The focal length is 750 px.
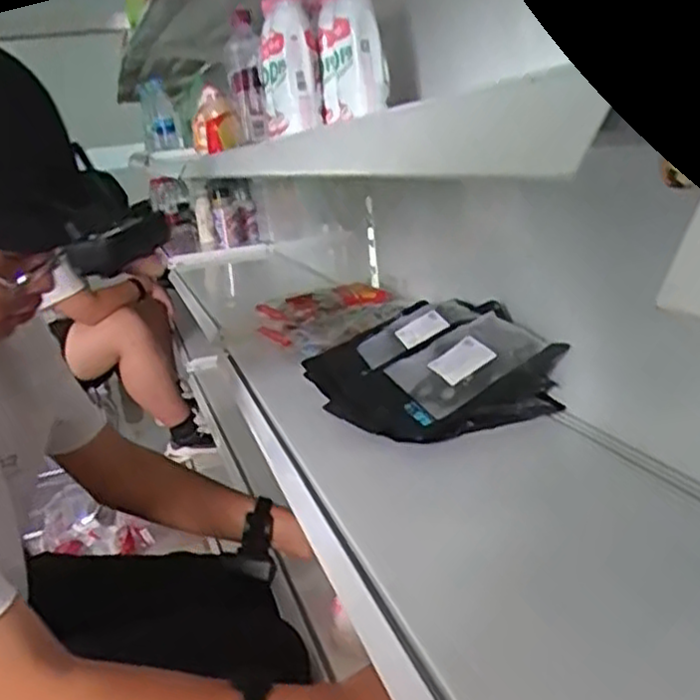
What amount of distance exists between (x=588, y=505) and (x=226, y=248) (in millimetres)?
1718

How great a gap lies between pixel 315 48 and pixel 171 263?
1218 mm

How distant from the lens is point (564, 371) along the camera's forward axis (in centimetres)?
81.8

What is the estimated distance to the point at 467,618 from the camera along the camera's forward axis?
64.8 centimetres

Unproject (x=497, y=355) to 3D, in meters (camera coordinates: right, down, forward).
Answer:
(0.157, 0.006, 0.798)

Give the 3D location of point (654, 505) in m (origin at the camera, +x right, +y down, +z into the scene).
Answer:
(0.275, 0.140, 0.678)

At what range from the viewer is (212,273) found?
7.174ft

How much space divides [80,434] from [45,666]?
355mm

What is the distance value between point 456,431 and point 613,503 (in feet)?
0.572

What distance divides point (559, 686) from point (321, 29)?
30.99 inches

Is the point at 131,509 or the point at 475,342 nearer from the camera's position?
the point at 475,342

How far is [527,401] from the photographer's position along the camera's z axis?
823 millimetres

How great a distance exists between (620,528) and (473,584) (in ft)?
0.474

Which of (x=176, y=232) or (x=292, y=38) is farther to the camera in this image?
(x=176, y=232)

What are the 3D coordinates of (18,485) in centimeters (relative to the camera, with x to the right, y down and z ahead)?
(-38.1, 15.5, 86.2)

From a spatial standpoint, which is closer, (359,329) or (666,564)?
(666,564)

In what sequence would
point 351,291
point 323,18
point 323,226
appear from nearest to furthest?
1. point 323,18
2. point 351,291
3. point 323,226

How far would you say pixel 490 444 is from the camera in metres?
0.743

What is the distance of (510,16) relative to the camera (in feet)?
3.595

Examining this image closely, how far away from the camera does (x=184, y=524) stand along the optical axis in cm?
99.6

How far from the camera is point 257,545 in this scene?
991mm

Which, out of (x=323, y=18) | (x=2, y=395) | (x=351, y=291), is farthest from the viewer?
(x=351, y=291)

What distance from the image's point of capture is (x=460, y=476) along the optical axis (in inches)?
26.35
